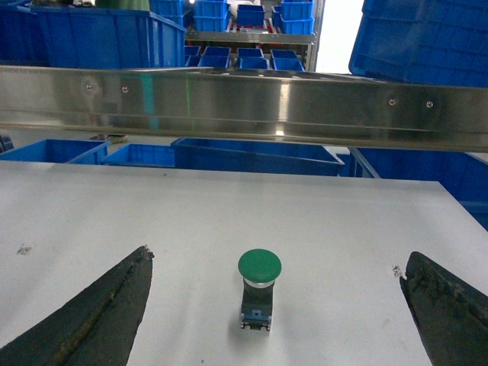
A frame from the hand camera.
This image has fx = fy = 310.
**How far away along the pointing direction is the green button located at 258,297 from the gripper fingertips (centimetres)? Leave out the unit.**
10.9

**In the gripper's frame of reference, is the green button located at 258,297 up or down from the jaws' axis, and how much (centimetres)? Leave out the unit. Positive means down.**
14.7

